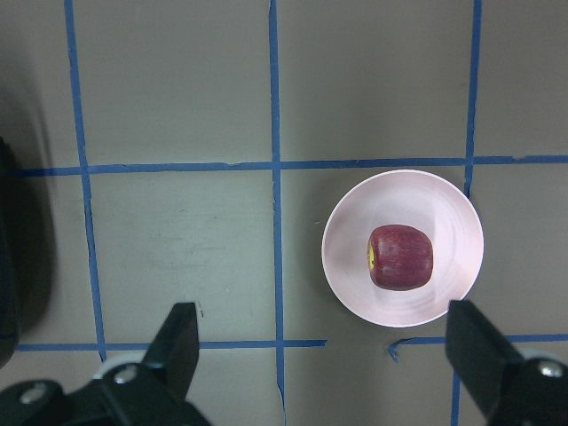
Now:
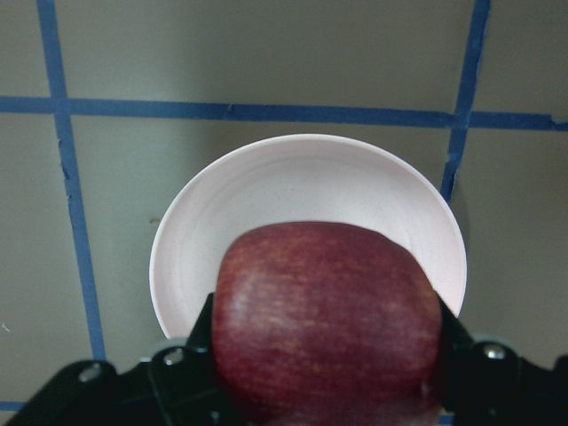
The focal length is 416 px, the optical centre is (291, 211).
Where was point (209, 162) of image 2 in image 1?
[346, 189]
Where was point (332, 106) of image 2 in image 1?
[406, 158]
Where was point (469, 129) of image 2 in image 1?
[473, 165]
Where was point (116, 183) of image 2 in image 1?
[299, 202]
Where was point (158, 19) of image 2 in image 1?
[325, 124]
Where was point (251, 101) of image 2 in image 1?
[368, 158]
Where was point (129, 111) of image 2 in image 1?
[309, 166]
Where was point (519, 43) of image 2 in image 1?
[492, 125]
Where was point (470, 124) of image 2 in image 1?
[474, 163]
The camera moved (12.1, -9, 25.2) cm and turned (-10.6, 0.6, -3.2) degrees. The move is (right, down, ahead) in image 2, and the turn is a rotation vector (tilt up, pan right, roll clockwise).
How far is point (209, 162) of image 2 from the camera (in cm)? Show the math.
Same point in image 1: (346, 189)
Lens distortion: small
With the camera's turn undone = (346, 189) rotated by (10.6, -0.6, 3.2) degrees = (346, 113)
Disparity in x = 346 - 209 = 137 px
Pixels from centre = 346 - 291 = 55 px
Depth = (focal length × move right - pixels from centre × move ahead) / disparity = (416 × 12.1 - 55 × 25.2) / 137 = (5033.6 - 1386) / 137 = 3647.6 / 137 = 26.6 cm
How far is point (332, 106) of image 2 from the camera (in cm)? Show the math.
Same point in image 1: (406, 158)
Lens distortion: small
With the camera's turn undone = (406, 158) rotated by (10.6, -0.6, 3.2) degrees = (411, 84)
Disparity in x = 411 - 332 = 79 px
Pixels from centre = 411 - 291 = 120 px
Depth = (focal length × move right - pixels from centre × move ahead) / disparity = (416 × 12.1 - 120 × 25.2) / 79 = (5033.6 - 3024) / 79 = 2009.6 / 79 = 25.4 cm
